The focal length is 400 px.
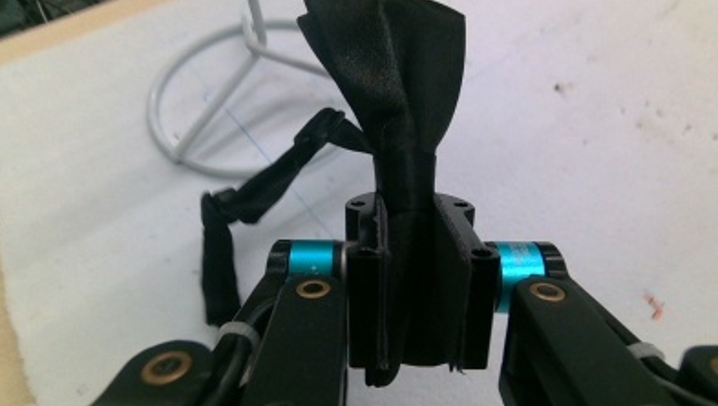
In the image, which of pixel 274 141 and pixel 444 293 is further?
pixel 274 141

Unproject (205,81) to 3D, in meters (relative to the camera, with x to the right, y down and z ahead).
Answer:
(-0.098, -0.078, 0.257)

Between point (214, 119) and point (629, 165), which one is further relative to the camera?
point (214, 119)

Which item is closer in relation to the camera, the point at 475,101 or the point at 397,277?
the point at 397,277

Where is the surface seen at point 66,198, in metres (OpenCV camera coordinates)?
(-0.156, -0.002, 0.213)

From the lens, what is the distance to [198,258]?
0.19 metres

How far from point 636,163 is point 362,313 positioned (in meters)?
0.21

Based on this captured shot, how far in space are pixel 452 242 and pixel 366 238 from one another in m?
0.02

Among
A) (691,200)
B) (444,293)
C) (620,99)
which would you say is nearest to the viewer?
(444,293)

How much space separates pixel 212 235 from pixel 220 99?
88 mm

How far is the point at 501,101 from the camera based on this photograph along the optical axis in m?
0.24

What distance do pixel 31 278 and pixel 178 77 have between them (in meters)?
0.14

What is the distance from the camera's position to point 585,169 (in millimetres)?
211

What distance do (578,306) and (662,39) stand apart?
0.29 m

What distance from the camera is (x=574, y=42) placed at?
0.27 metres

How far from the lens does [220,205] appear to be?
0.19 m

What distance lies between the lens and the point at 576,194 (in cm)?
20.2

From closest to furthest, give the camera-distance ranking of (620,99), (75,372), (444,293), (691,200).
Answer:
(444,293)
(75,372)
(691,200)
(620,99)

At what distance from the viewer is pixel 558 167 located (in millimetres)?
212

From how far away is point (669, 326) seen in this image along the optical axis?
166 mm

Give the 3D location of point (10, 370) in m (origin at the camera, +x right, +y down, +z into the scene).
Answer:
(-0.146, 0.070, 0.168)

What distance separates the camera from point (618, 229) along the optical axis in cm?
19.1

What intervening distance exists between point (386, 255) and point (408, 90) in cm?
3.6
